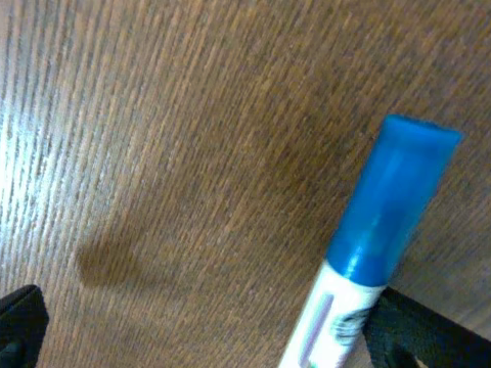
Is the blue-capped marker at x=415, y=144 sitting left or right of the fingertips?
Right
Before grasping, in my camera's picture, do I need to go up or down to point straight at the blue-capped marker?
Up
